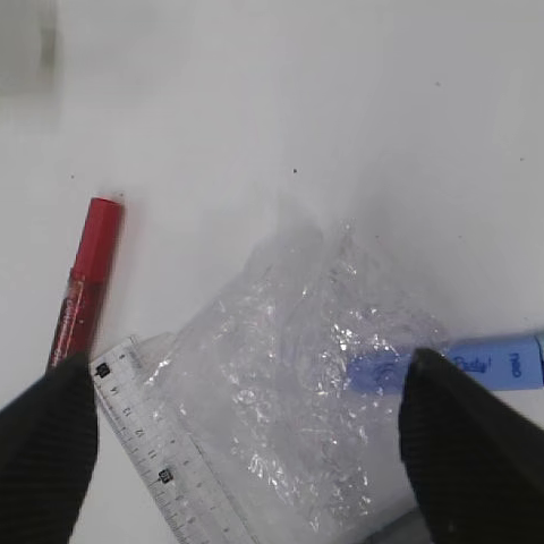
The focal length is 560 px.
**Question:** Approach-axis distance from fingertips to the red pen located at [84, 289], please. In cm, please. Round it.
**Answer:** 10 centimetres

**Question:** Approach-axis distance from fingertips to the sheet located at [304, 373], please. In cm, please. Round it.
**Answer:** 8 centimetres

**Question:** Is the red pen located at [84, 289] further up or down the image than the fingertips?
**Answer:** up

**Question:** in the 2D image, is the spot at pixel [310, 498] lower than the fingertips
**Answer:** yes

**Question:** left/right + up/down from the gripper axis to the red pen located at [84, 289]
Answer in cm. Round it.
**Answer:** 6 centimetres left, then 3 centimetres down

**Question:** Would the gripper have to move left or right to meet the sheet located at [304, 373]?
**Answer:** right

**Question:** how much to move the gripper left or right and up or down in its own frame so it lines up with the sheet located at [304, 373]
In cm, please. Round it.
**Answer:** 2 centimetres right, then 6 centimetres down

